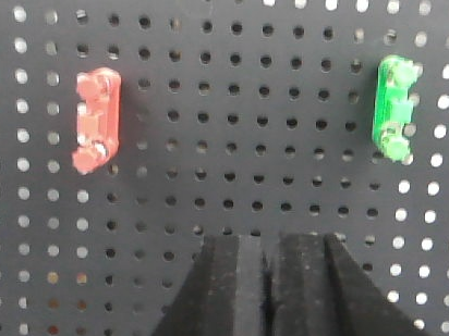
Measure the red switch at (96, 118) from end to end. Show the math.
Real size ≈ 5.2 cm
Edges: (95, 168), (99, 68)
Apparent size = √((99 − 95)² + (168 − 68)²) = 100 px
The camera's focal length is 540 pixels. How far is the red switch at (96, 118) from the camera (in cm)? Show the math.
Distance = focal length × real size / apparent size = 540 × 5.2 / 100 = 28.1 cm
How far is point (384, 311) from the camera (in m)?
0.082
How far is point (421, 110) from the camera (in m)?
0.297
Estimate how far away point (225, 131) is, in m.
0.300
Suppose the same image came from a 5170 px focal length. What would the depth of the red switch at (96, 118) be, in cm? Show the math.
Distance = focal length × real size / apparent size = 5170 × 5.2 / 100 = 268.8 cm
